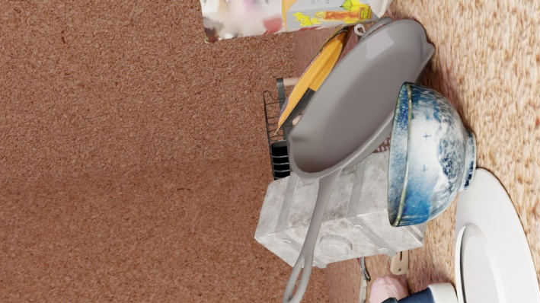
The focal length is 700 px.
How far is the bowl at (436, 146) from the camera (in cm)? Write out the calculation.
Endpoints: (422, 85), (413, 225)
Actual size ≈ 11.1 cm
Size in pixels = √((422 − 413)² + (225 − 85)²) = 140 px
Depth = focal length × actual size ÷ size in pixels = 700 × 11.1 ÷ 140 = 55.5 cm
